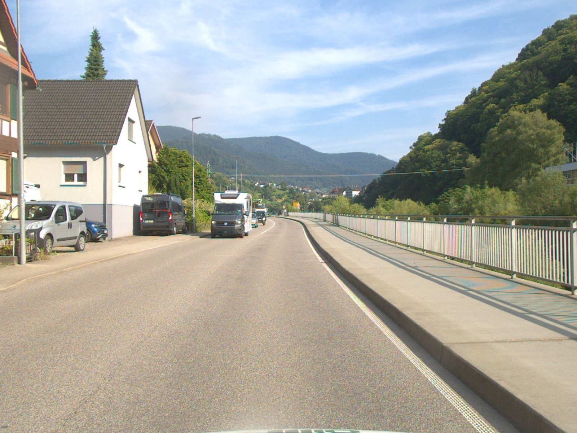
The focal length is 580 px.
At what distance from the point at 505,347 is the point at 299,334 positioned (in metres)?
2.62

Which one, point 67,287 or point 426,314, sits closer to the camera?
point 426,314

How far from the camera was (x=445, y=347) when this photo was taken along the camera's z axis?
245 inches

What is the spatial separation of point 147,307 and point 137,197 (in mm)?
28913

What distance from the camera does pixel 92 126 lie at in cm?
3252

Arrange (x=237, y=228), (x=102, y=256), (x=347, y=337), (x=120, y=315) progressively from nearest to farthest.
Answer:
(x=347, y=337) → (x=120, y=315) → (x=102, y=256) → (x=237, y=228)

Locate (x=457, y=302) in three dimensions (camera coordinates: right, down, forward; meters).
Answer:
(2.57, 1.24, 8.92)

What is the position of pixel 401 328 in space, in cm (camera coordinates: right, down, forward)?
(155, 147, 802)

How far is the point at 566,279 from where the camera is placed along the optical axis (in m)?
9.81

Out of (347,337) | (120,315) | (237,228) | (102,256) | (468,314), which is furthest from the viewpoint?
(237,228)

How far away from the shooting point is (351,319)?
28.5ft

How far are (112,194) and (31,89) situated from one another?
11.1m

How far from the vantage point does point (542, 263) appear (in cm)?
1058

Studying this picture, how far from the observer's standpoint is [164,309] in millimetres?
9349

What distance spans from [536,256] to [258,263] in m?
9.11

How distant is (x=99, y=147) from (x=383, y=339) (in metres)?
27.5

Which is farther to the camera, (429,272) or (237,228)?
(237,228)

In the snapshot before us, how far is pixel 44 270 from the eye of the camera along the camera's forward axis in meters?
14.4

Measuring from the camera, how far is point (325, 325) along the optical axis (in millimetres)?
8176

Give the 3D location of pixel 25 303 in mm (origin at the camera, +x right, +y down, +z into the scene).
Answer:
(-4476, 1412, 9852)

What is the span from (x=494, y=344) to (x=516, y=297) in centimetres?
336

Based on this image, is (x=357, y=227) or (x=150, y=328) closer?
(x=150, y=328)

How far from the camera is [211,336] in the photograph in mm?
7401
